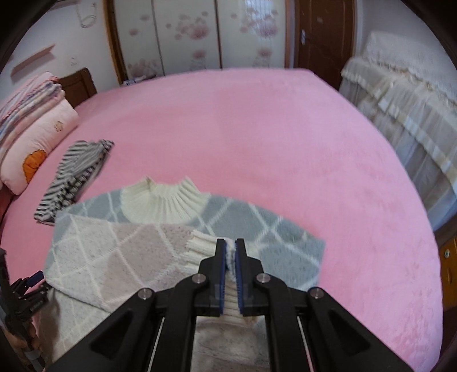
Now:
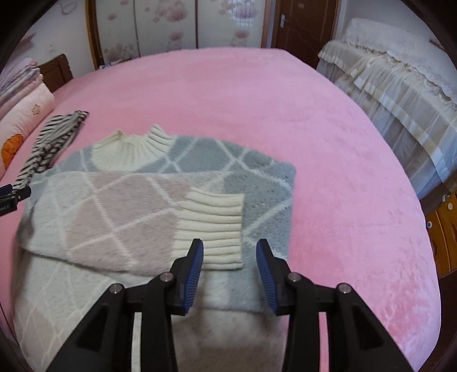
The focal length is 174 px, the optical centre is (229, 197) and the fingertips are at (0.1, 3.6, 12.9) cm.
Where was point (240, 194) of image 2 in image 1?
[273, 267]
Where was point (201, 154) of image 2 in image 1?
[235, 220]
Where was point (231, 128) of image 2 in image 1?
[264, 184]
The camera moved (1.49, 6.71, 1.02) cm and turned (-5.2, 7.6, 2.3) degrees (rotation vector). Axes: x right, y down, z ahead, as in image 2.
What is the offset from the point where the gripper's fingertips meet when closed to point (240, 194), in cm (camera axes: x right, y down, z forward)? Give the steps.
In image 1: (273, 267)
Lens distortion: too large to triangulate
Depth ≈ 18.6 cm
Right of the camera = (x - centre x) * depth / focal length = (240 - 229) * 18.6 / 174 = 1.2 cm
Down from the camera = (y - centre y) * depth / focal length = (194 - 197) * 18.6 / 174 = -0.3 cm
From the fingertips = (right, down, depth) - fingertips = (1.2, -0.3, 18.6) - (0.1, 3.6, 12.9) = (1.1, -3.9, 5.7) cm
Would the fingertips close on that exact spot? no
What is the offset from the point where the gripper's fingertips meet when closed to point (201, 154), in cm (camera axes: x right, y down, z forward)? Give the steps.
In image 1: (235, 220)
Lens distortion: small
With the camera's turn undone = (235, 220) rotated by (5.2, -7.6, -2.3) degrees = (212, 204)
Parallax in y = 204 - 154 = 50 px
Pixels from centre = 204 - 197 = 7 px
Depth = (focal length * move down - pixels from centre * move ahead) / parallax = (174 * 6.71 - 7 * 1.02) / 50 = (1167.54 - 7.14) / 50 = 1160.4 / 50 = 23.2 cm
Right of the camera = (x - centre x) * depth / focal length = (201 - 229) * 23.2 / 174 = -3.7 cm
Down from the camera = (y - centre y) * depth / focal length = (154 - 197) * 23.2 / 174 = -5.7 cm
From the fingertips = (right, down, depth) - fingertips = (-3.7, -5.7, 23.2) - (0.1, 3.6, 12.9) = (-3.8, -9.3, 10.3) cm
Would the fingertips close on that exact spot? no
